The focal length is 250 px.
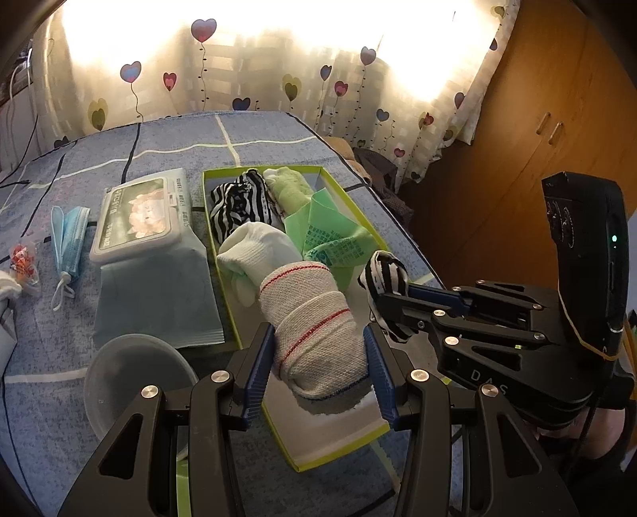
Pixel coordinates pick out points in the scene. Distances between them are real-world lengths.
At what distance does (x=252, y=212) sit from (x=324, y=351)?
0.551 feet

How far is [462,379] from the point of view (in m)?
0.09

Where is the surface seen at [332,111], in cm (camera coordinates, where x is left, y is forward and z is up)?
(-4.7, 62.2, 46.1)

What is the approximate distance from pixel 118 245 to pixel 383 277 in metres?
0.17

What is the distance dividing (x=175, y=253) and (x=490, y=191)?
3.086 ft

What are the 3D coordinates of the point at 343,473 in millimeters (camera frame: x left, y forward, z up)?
(-19, 125, -145)

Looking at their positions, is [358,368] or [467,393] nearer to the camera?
[467,393]

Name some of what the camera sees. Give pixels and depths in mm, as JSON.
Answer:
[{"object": "white sock", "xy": [259, 247], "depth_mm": 170}, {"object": "rolled grey sock", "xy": [315, 330], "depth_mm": 107}, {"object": "green-rimmed box", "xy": [339, 453], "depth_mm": 112}]

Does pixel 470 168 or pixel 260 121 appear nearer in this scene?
pixel 260 121

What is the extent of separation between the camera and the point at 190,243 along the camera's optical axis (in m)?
0.13

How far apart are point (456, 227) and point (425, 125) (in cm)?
40.9

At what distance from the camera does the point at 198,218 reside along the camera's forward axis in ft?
0.73

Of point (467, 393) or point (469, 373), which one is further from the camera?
point (469, 373)

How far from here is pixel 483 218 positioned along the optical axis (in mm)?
739

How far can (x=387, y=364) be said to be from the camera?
0.08m

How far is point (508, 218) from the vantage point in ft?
2.15

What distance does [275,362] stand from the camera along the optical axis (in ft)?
0.35

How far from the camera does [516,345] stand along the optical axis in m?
0.09
